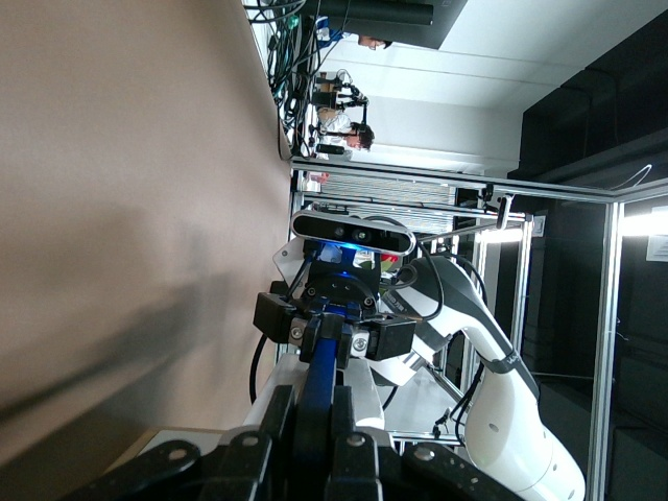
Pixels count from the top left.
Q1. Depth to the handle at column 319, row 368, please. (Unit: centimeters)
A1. The handle at column 319, row 368 has a depth from the camera of 18.0 centimeters.

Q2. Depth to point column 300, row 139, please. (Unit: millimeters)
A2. Looking through the camera, point column 300, row 139 is about 1432 millimeters away.

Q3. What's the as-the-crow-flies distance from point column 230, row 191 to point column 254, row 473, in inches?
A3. The distance of point column 230, row 191 from point column 254, row 473 is about 21.6 inches.

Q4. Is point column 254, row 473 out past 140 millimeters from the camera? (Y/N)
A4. N

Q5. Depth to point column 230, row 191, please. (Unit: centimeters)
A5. Point column 230, row 191 lies at roughly 60.7 centimeters from the camera.

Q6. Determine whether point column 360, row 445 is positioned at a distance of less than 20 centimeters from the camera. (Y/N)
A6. Y

